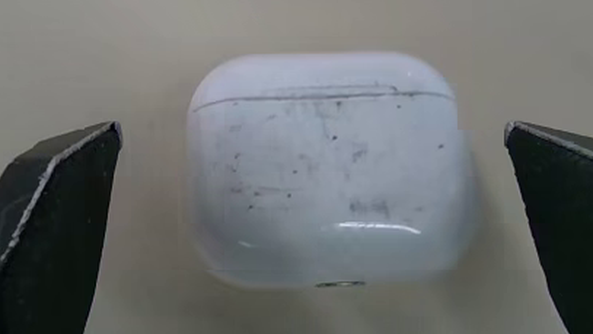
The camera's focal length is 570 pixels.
the depth at the white earbud case? Answer: Around 3.7 inches.
the white earbud case how wide Answer: Somewhere near 1.9 inches.
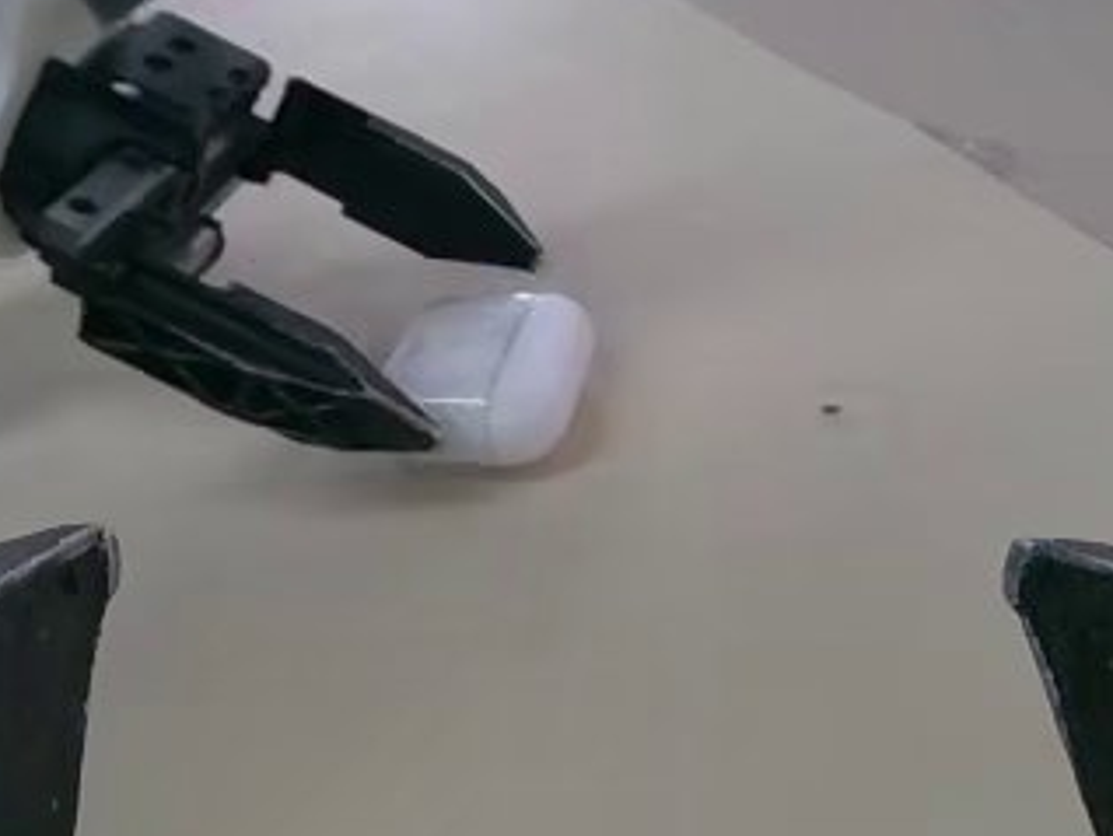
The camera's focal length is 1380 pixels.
the depth at the case? Answer: Around 11.3 inches.
the case how wide Answer: Somewhere near 1.6 inches.
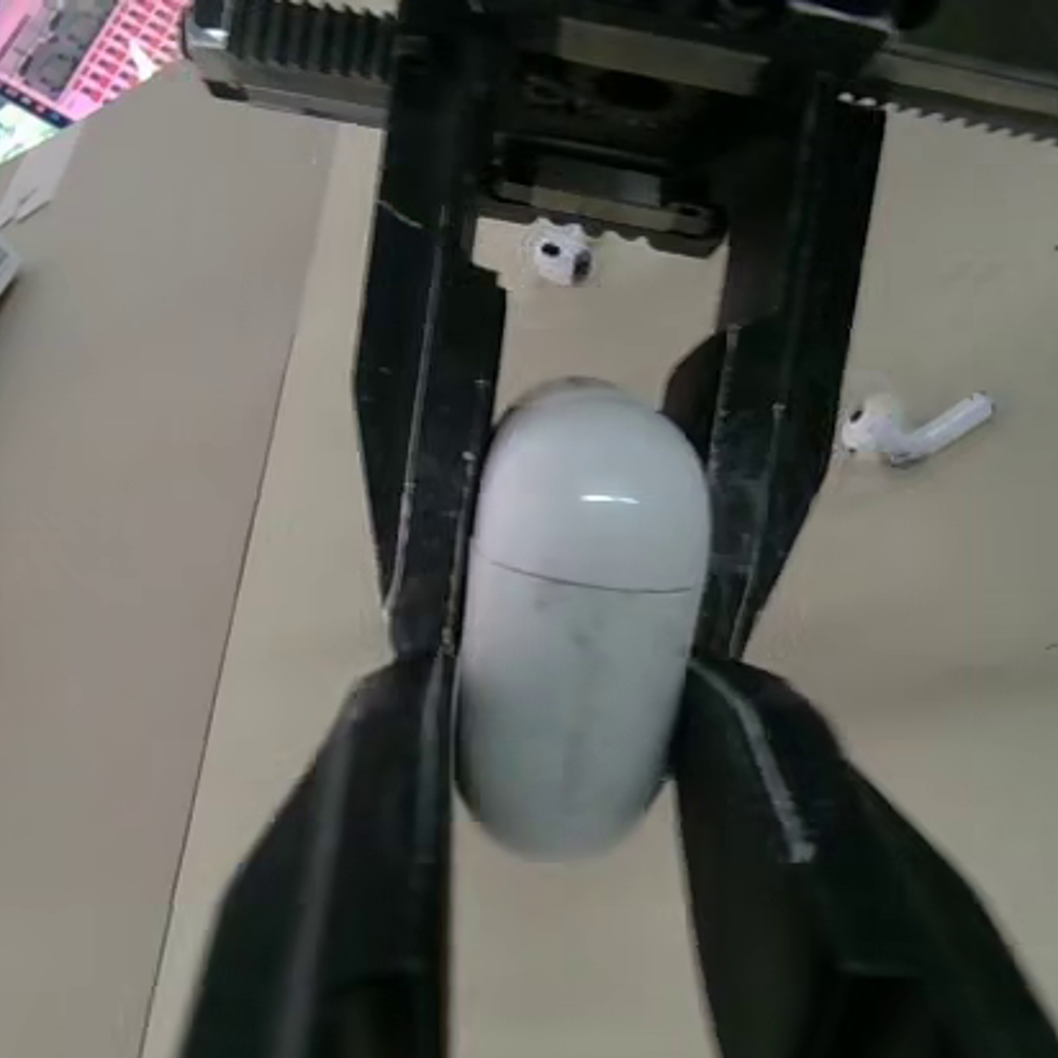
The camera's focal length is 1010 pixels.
the depth at the earbud case? Answer: Around 3.2 inches.
the earbud case how wide Answer: Somewhere near 0.8 inches.
